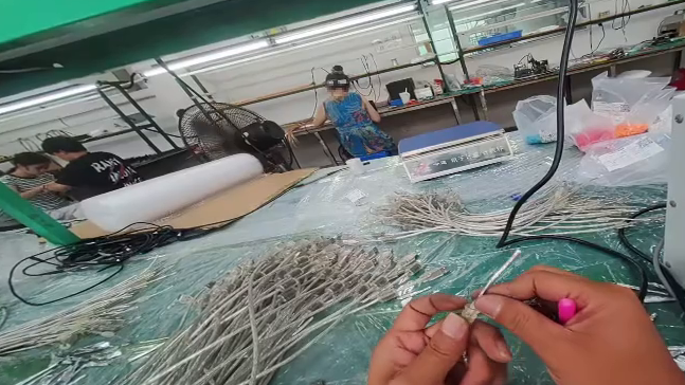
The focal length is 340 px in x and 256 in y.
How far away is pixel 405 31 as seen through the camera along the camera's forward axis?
3666 millimetres

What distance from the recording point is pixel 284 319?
45.2cm

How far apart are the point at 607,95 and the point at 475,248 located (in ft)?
2.178

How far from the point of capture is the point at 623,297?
4.88 inches

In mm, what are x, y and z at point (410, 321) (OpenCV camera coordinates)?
(43, 113, 208)

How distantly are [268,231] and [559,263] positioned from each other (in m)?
0.685

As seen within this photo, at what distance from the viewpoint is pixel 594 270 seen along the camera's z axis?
32.6cm

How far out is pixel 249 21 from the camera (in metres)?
0.770

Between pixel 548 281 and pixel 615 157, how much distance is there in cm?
61.0

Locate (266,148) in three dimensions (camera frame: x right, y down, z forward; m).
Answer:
(-0.310, -0.256, 1.762)

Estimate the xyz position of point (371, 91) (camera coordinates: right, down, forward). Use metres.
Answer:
(0.298, -1.186, 3.219)

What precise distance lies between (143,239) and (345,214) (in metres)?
0.601

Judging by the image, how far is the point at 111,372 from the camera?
0.531m

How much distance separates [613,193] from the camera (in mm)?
477

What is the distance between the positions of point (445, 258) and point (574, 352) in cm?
35.4

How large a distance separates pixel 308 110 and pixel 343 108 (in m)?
0.605

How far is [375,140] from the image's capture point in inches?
109.77

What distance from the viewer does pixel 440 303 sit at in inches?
7.96
